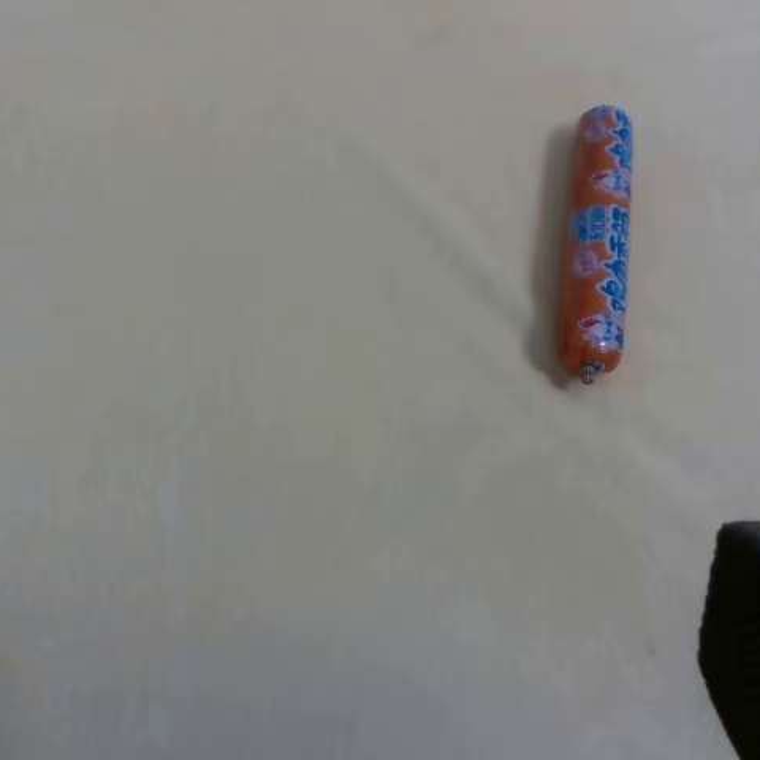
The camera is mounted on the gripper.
Could you estimate how far the red-and-blue sausage stick at (604, 238) is from the fingertips of the gripper, in centimeters?
=> approximately 35.8 cm
